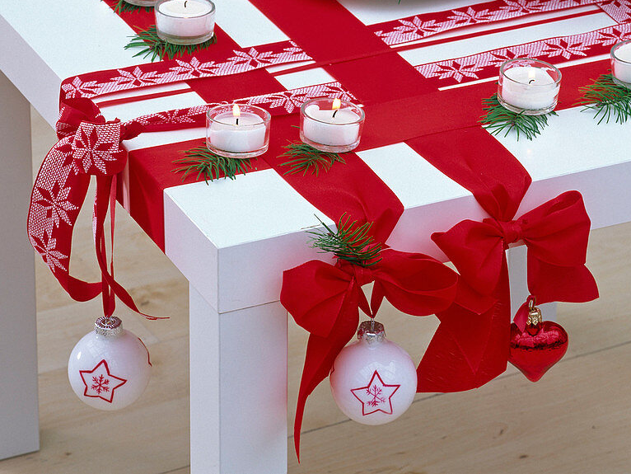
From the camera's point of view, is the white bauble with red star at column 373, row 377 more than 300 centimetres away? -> No.
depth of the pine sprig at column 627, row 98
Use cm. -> 154 centimetres.
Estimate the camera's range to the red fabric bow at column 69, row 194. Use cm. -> 148 centimetres.
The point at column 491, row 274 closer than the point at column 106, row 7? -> Yes.
